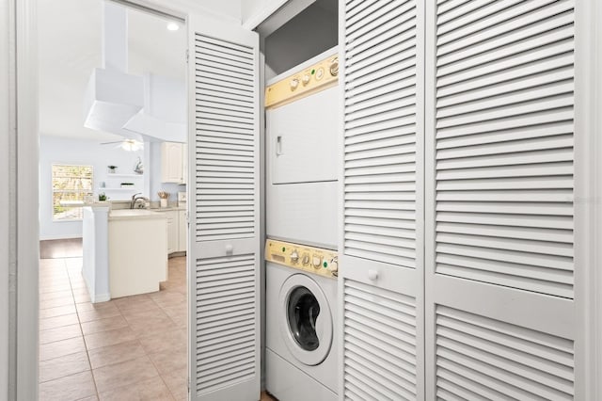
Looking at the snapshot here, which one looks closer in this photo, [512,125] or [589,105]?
[589,105]

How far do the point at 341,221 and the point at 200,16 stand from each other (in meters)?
1.32

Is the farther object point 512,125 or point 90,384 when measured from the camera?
point 90,384

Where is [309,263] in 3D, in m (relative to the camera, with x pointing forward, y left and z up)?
(1.67, -0.04, -0.31)

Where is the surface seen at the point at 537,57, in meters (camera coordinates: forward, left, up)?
(0.80, -0.56, 0.34)

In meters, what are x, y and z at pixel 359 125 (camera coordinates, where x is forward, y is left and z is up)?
(1.29, -0.22, 0.28)

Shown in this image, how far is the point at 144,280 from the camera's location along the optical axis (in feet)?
13.4

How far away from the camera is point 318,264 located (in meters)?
1.62

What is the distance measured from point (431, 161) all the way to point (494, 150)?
0.18 metres

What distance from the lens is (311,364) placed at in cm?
168

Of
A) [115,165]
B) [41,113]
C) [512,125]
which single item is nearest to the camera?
[512,125]

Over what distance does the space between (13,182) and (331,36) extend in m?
2.10

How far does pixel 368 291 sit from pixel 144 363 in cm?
193

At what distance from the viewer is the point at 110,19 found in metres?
4.00

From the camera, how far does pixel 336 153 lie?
154 cm

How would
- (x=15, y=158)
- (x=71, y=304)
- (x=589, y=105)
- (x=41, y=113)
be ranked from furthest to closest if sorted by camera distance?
(x=41, y=113) > (x=71, y=304) > (x=15, y=158) > (x=589, y=105)

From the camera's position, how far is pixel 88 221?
4.29 metres

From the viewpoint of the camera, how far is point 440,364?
1018 millimetres

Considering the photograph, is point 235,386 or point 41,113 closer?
point 235,386

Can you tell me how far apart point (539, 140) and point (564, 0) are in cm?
31

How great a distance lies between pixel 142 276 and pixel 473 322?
157 inches

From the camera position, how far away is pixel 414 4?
1075 mm

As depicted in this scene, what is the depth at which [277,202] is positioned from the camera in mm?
1948
